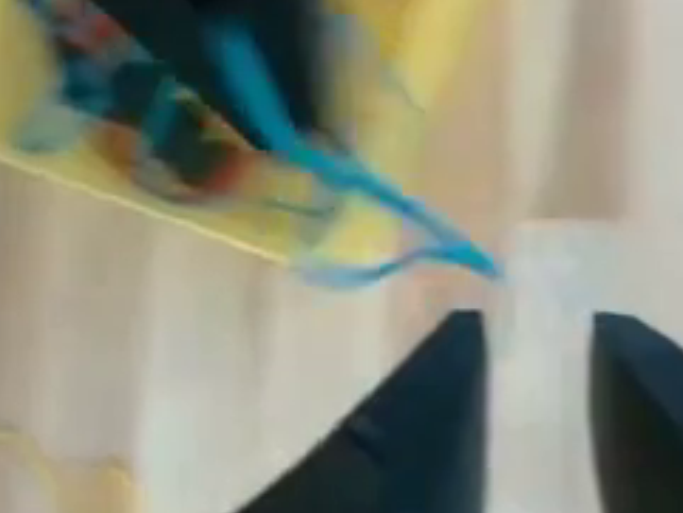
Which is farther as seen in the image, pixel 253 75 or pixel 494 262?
pixel 494 262

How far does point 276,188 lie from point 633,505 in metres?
0.273

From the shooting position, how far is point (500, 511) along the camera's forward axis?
1.007 ft

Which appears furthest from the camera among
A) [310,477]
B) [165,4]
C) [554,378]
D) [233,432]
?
[233,432]

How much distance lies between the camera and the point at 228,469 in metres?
0.338

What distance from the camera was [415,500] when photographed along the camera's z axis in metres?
0.064

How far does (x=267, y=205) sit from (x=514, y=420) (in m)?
0.120

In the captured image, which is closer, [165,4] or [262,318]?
[165,4]

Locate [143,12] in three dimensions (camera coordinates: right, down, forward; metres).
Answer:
(-0.025, -0.031, 0.121)

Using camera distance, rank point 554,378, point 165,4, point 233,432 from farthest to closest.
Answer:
point 233,432 → point 554,378 → point 165,4

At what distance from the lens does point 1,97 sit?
390 mm

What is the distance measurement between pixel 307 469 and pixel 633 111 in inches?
10.76

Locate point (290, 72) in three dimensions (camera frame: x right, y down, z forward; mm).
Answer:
(-7, -25, 126)

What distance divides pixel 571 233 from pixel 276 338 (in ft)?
0.367

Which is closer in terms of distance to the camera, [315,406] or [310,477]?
[310,477]

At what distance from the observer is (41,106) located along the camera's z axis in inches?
15.09

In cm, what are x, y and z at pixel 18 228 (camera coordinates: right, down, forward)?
(-12.4, -1.2, 37.9)

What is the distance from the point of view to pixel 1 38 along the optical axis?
0.394 m

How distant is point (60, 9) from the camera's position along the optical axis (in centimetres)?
37.6

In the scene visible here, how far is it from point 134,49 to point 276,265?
0.321 ft

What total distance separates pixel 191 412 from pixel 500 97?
159mm

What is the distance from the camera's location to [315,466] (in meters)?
0.070

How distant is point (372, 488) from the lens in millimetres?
66
